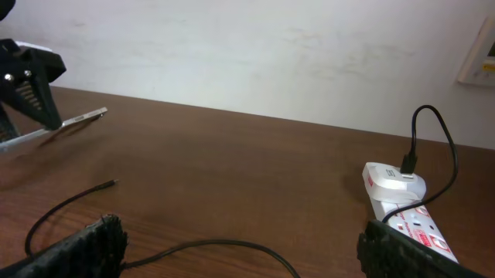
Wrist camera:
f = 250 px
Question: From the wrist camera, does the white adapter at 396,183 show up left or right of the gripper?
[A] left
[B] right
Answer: B

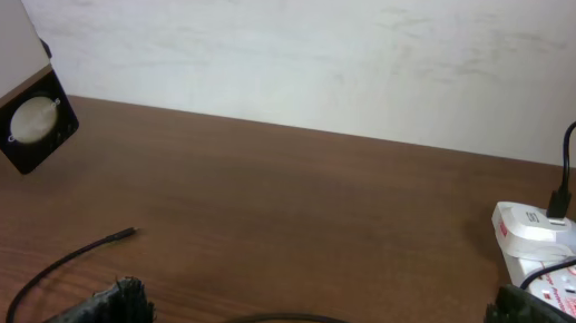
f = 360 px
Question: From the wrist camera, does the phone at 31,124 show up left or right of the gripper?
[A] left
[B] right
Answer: A

